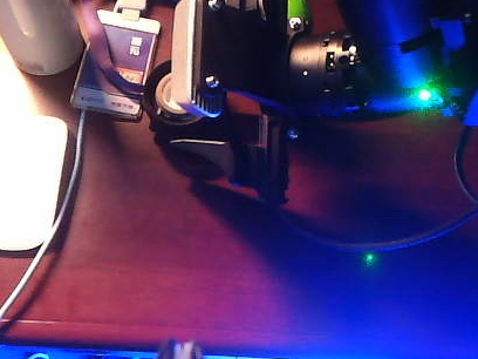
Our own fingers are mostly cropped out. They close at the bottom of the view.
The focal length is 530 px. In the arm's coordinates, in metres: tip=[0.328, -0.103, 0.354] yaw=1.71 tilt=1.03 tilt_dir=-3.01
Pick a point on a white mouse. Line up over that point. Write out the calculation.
White mouse: at (19, 187)
Where the gripper would land: below the image
Gap right in the image: about -0.155 m
Gap up in the image: about 0.158 m
Image right, in the arm's axes = (cos(yaw), sin(yaw)) = (cos(1.71), sin(1.71)) = (-0.139, 0.990)
Image up, in the arm's axes = (-sin(yaw), cos(yaw)) = (-0.990, -0.139)
Move = gap right * image right + gap up * image up = -0.155 * (-0.139, 0.990) + 0.158 * (-0.990, -0.139) = (-0.135, -0.175) m
New position = tip + move = (0.328, -0.103) + (-0.135, -0.175) = (0.193, -0.278) m
Distance to move = sqrt((-0.135)^2 + (-0.175)^2) = 0.221 m
Lined up to begin with (within 0.02 m)? 0.221 >= 0.02, so no
